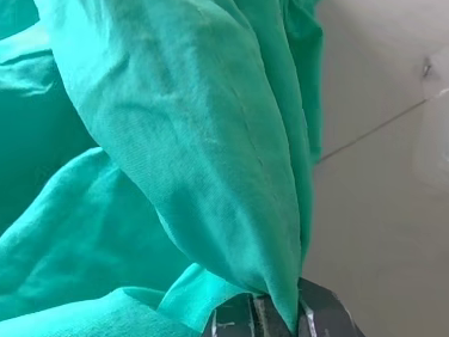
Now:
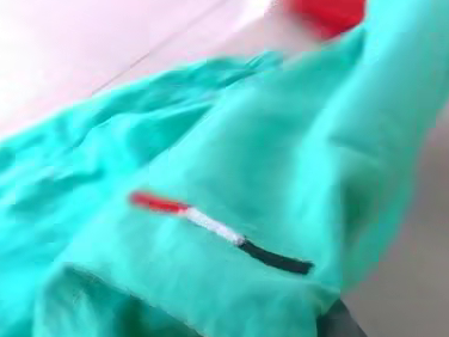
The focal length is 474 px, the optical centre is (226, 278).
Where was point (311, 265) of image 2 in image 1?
moved
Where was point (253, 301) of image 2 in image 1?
moved
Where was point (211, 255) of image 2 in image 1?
moved
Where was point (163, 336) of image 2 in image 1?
moved
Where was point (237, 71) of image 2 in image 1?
out of view
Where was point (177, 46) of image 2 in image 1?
out of view
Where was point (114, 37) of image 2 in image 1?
out of view
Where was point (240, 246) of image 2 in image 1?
moved
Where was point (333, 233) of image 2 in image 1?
moved
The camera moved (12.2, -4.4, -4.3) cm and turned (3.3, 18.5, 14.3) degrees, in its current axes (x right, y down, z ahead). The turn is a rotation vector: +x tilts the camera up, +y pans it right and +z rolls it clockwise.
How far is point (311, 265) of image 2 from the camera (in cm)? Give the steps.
In image 1: it moved, so can't triangulate
Depth by eye ≈ 7.7 cm
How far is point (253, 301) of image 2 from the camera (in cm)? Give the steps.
In image 1: it moved, so can't triangulate
Depth by eye ≈ 6.8 cm
